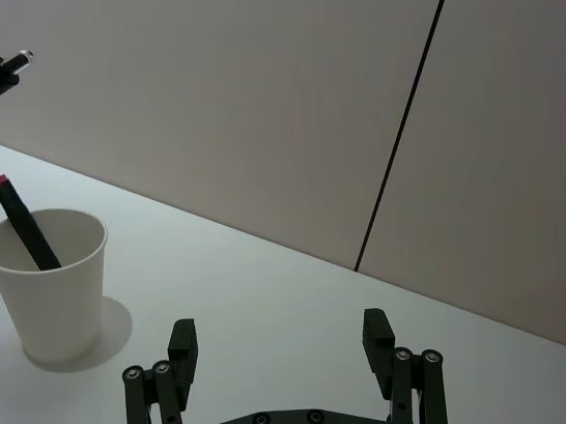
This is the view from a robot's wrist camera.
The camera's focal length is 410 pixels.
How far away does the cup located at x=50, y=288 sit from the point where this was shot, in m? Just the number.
0.296

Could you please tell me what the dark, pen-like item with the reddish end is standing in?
A white cup

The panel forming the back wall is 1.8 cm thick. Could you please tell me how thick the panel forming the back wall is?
The panel forming the back wall is 1.8 cm thick.

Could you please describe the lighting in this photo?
The lighting is rather dim and soft, with the wall growing darker towards the right.

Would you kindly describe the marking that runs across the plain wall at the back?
A thin, slanted black line

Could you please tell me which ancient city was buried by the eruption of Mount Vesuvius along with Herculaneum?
Pompeii

